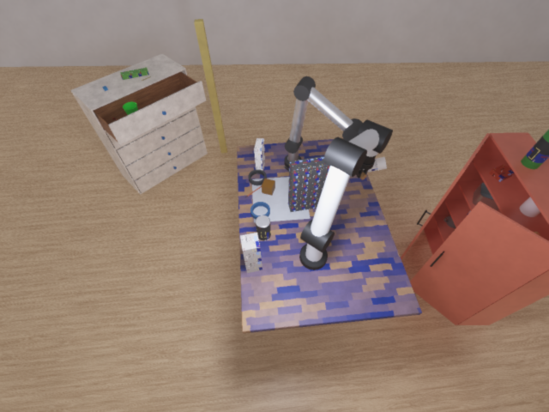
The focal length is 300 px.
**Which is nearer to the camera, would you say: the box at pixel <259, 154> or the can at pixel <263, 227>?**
The can.

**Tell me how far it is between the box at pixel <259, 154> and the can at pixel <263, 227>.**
About 0.45 metres.

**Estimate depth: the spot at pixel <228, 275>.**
About 2.06 metres.

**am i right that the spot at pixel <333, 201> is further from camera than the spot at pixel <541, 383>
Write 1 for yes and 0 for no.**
0

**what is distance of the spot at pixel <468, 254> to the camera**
About 1.46 metres.

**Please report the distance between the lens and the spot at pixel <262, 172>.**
About 1.63 metres.

